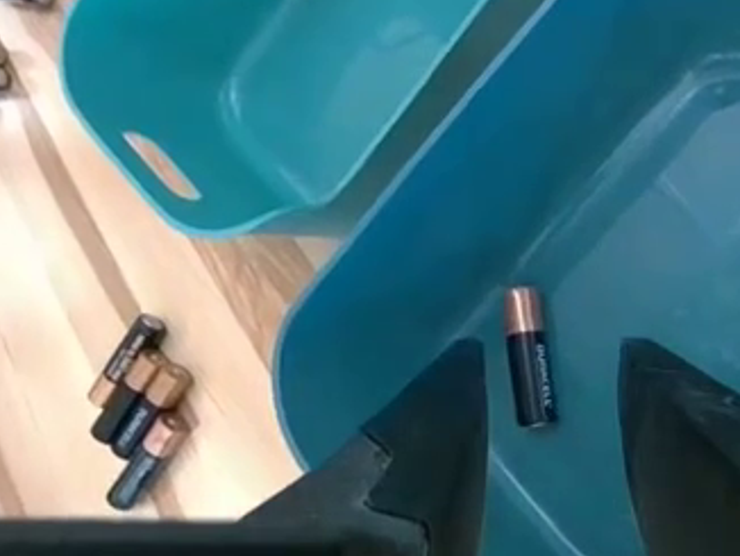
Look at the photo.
Along its own axes, the gripper should go toward the dark copper-ended battery located at [166, 389] by fifteen centimetres left and twelve centimetres down.
Per the wrist feed, pointing the jaws at the copper-tipped battery located at [536, 402] needs a move down.
The forward distance from the fingertips along the approach axis to the dark copper-ended battery located at [166, 389] is twenty centimetres.
Measured from the camera, the copper-tipped battery located at [536, 402] is twenty-six centimetres away.
